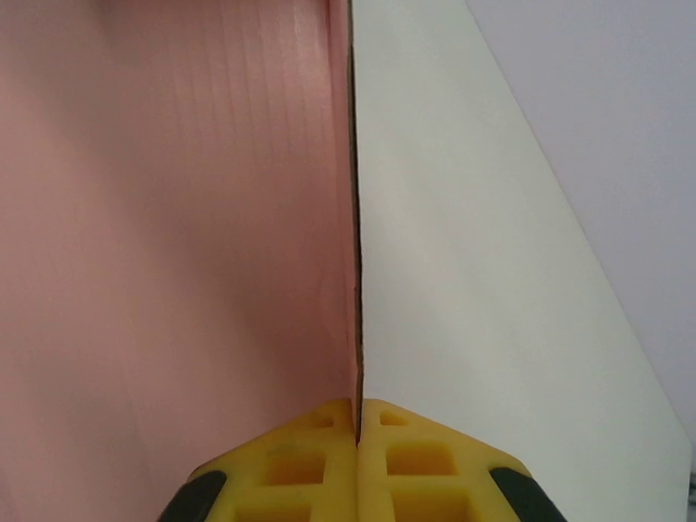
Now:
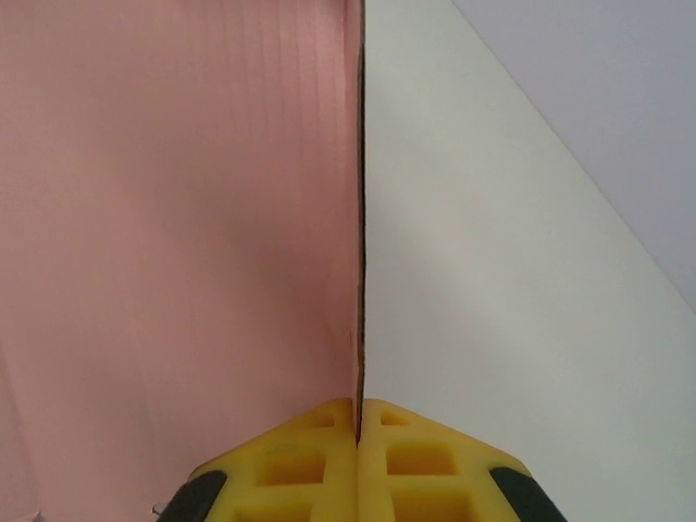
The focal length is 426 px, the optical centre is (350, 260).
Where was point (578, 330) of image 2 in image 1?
[544, 361]
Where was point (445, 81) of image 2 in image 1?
[456, 98]
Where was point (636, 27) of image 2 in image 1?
[642, 81]
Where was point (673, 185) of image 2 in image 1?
[648, 235]
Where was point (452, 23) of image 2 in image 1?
[470, 41]
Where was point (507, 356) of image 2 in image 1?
[478, 380]
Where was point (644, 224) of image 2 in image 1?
[615, 267]
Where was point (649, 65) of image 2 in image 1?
[647, 119]
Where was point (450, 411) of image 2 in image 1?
hidden
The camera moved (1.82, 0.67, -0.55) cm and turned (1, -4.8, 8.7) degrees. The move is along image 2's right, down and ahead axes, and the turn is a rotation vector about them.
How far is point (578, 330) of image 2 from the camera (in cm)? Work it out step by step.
In image 1: (544, 361)
Lens distortion: small
Corrected for the turn = (544, 361) rotated by (-1, 4.8, -8.7) degrees = (604, 339)
Parallax in x = 604 - 578 = 26 px
Pixels from centre = 604 - 350 = 254 px
Depth = (focal length × move right - pixels from centre × move ahead) / parallax = (426 × 1.82 - 254 × (-0.55)) / 26 = (775.32 - (-139.7)) / 26 = 915.02 / 26 = 35.2 cm
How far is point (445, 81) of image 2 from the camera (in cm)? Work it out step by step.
In image 1: (456, 98)
Lens distortion: small
Corrected for the turn = (456, 98) rotated by (-1, 4.8, -8.7) degrees = (468, 86)
Parallax in x = 468 - 445 = 23 px
Pixels from centre = 468 - 350 = 118 px
Depth = (focal length × move right - pixels from centre × move ahead) / parallax = (426 × 1.82 - 118 × (-0.55)) / 23 = (775.32 - (-64.9)) / 23 = 840.22 / 23 = 36.5 cm
